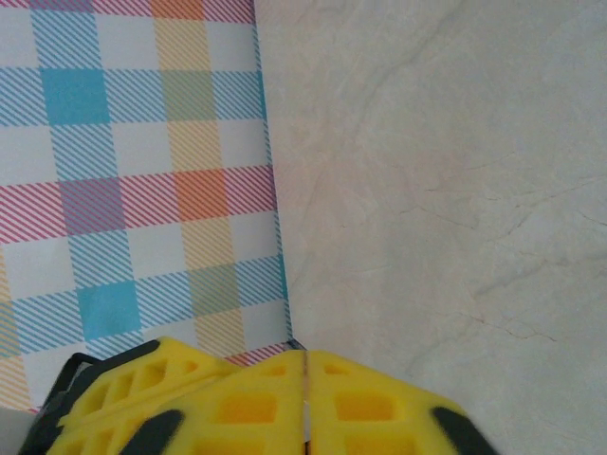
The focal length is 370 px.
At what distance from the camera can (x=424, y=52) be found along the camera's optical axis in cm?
28.3

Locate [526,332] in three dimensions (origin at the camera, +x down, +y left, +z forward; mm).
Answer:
(66, -145, 235)

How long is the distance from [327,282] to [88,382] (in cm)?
38.8

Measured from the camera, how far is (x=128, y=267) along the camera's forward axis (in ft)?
2.060

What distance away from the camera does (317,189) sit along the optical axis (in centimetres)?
49.2

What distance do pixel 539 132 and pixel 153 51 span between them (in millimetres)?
621

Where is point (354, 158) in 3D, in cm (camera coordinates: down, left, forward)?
(-7.5, -5.9, 39.8)

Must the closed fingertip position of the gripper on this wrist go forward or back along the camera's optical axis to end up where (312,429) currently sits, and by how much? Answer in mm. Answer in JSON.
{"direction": "back", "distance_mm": 33}

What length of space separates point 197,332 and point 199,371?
606mm

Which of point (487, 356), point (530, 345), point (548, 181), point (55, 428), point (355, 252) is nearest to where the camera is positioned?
point (55, 428)

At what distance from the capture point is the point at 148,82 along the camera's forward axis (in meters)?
0.629

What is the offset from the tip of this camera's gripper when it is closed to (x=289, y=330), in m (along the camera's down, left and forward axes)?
(0.168, 0.020, 0.652)

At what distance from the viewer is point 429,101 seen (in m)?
0.286

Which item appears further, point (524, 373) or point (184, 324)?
point (184, 324)

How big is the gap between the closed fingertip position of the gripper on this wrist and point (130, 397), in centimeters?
6.1

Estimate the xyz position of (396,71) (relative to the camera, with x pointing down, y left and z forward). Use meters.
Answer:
(-0.134, -0.083, 0.315)

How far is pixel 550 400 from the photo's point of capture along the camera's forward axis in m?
0.226

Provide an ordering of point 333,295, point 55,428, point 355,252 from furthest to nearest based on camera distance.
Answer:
point 333,295 → point 355,252 → point 55,428

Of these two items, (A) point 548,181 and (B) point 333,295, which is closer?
(A) point 548,181

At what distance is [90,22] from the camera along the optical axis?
23.34 inches

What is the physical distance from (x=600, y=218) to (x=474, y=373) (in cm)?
15.0

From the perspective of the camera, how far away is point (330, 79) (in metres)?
0.420

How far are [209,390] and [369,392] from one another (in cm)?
3.0

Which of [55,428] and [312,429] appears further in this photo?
[55,428]

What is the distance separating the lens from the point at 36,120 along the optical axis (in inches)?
22.44

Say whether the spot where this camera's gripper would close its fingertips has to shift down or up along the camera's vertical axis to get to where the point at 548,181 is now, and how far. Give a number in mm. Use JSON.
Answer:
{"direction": "up", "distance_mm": 62}

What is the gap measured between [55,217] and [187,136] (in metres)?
0.249
